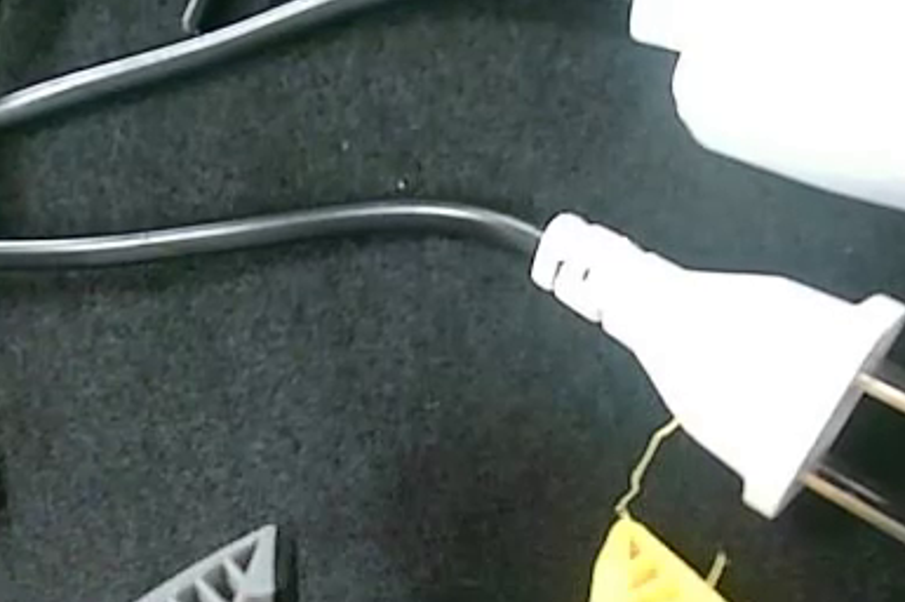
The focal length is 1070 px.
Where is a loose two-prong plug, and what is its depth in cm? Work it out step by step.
Location: (741, 351)
Edge pixels: (742, 480), (794, 282)
Span in pixels = sqrt((794 - 742)**2 + (480 - 282)**2) = 205 px
Real span ~ 2.1 cm
Depth = focal length * real span / span in pixels = 1070 * 2.1 / 205 = 11.0 cm
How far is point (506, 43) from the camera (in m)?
0.135
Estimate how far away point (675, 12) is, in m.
0.113
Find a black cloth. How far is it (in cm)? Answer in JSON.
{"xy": [318, 410], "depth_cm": 14.2}
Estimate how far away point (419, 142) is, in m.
0.138
